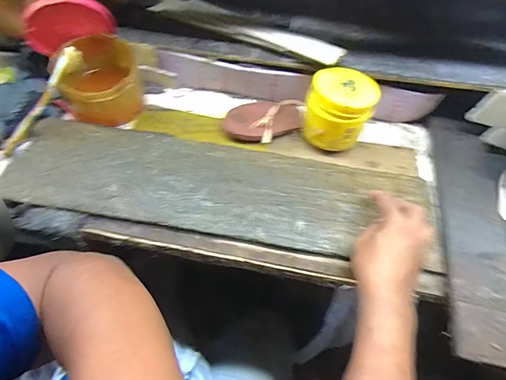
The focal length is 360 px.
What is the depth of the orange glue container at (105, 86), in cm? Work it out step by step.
Edges: (101, 35), (101, 125)
Physical size ≈ 14.1 cm
Size in pixels = 125 - 35 = 90 px
Depth = focal length × physical size / size in pixels = 360 × 14.1 / 90 = 56.4 cm
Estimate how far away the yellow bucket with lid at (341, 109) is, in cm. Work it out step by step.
Edges: (340, 67), (340, 151)
Physical size ≈ 12.9 cm
Size in pixels = 151 - 67 = 84 px
Depth = focal length × physical size / size in pixels = 360 × 12.9 / 84 = 55.3 cm
